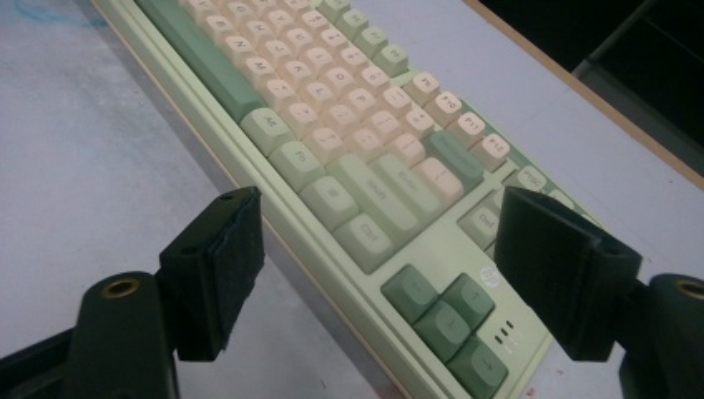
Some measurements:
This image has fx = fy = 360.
What is the depth value of the keyboard at x=332, y=107? (in millimetres) Digits only.
Answer: 188
What is the depth value of the surface at x=417, y=216? (in millimetres) Digits only.
Answer: 167
What is the depth value of the surface at x=304, y=117? (in millimetres) Digits only.
Answer: 177
